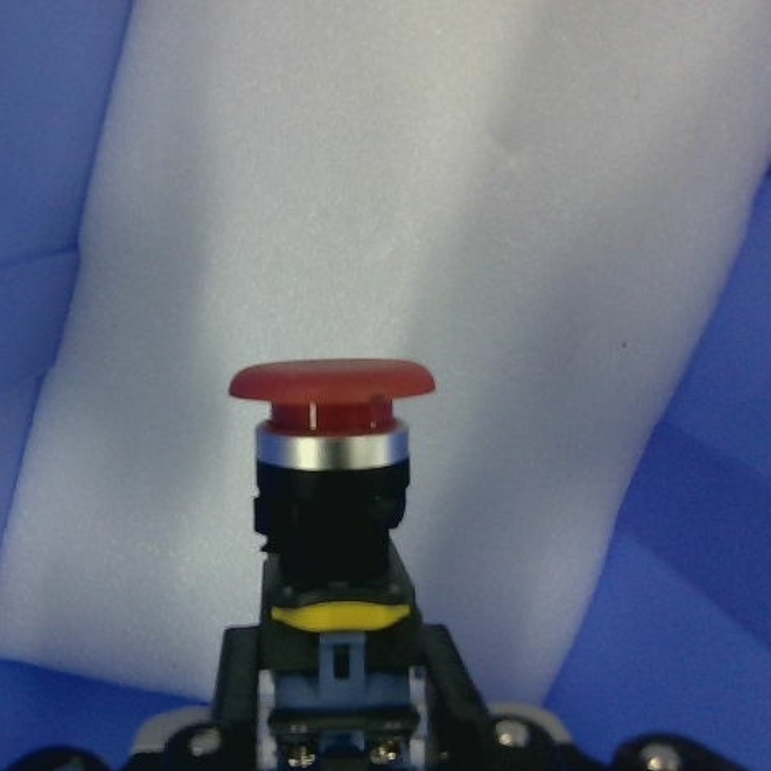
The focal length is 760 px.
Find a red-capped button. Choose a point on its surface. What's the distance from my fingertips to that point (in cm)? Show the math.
Where the fingertips would meet: pixel (336, 676), depth ≈ 16.0 cm
Red-capped button: pixel (317, 396), depth ≈ 14.1 cm
Ahead = object depth - fingertip depth = 14.1 - 16.0 = -1.9 cm
Right of the fingertips ≈ -0.5 cm
Down from the fingertips ≈ -5.9 cm
Total distance = √(ahead² + right² + down²) = √((-1.9)² + (-0.5)² + (-5.9)²) = 6.2 cm
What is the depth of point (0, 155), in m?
0.142
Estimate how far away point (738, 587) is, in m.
0.187
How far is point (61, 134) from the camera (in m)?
0.173
